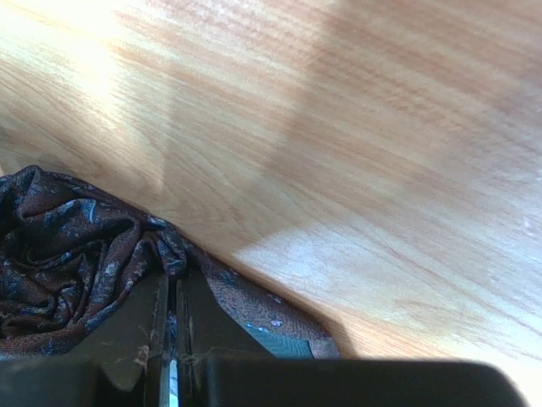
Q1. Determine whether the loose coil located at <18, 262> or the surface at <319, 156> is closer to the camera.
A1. The surface at <319, 156>

